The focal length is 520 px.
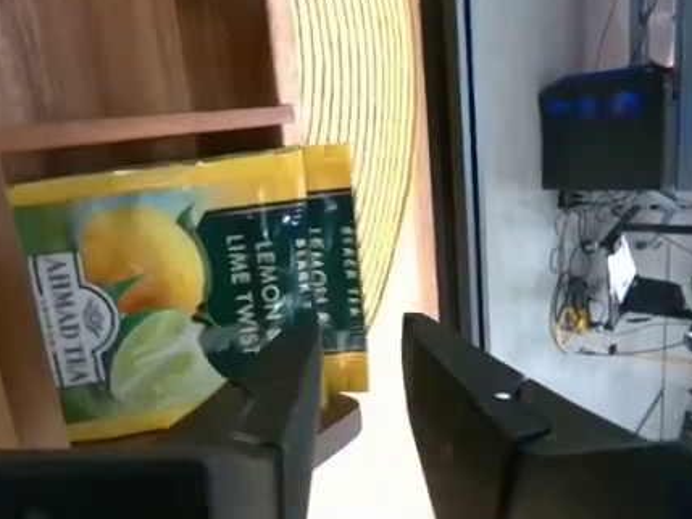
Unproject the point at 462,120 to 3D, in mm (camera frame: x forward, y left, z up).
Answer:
(253, -55, 67)

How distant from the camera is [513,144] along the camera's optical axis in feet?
6.86

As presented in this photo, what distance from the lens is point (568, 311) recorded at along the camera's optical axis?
8.784 ft

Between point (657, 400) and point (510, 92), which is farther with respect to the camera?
point (657, 400)

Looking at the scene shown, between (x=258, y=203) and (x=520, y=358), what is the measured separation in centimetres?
237.8

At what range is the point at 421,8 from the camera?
0.24 m

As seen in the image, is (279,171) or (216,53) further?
(216,53)

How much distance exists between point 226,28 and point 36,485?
12.9 cm

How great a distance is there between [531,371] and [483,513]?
254.3 centimetres

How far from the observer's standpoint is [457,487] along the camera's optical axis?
0.08 metres

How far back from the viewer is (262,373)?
0.253 feet

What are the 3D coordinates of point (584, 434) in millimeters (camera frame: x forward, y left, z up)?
(62, -27, -20)

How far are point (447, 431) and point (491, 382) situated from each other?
12mm

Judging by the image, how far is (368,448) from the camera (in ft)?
0.78

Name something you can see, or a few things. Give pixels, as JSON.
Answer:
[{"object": "sachet", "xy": [333, 344]}]

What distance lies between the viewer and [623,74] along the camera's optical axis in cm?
201.5

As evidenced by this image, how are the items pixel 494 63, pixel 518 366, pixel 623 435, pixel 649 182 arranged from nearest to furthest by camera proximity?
pixel 623 435 → pixel 494 63 → pixel 649 182 → pixel 518 366

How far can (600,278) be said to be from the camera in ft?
9.09
